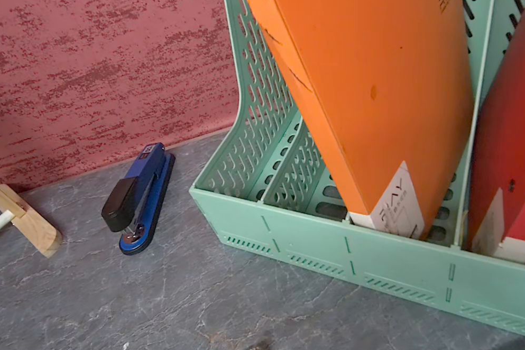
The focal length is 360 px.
If the image were cropped to keep only x < width / 2, would the blue stapler be cut out?
[a] no
[b] yes
[a]
For a grab at the centre of this view, which way would the grab be too far relative to the blue stapler, left or right?
[a] right
[b] left
[a]
